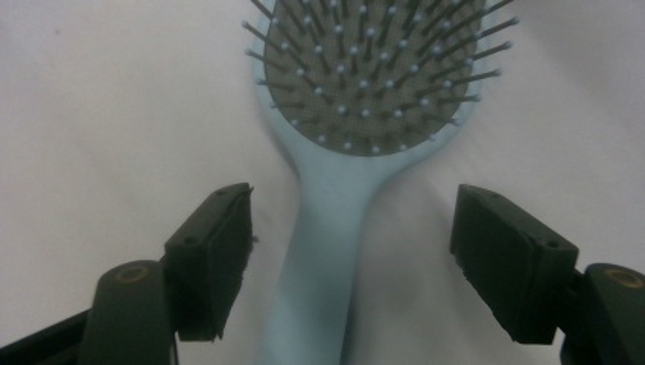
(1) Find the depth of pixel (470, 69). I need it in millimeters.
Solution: Estimated at 83 mm.
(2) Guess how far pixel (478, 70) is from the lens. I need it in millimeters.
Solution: Approximately 84 mm.
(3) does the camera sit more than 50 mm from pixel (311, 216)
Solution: yep
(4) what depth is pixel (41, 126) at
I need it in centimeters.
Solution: I'd say 13.0 cm.
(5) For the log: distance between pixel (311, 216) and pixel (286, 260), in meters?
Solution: About 0.014 m.
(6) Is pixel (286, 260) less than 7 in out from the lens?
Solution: yep
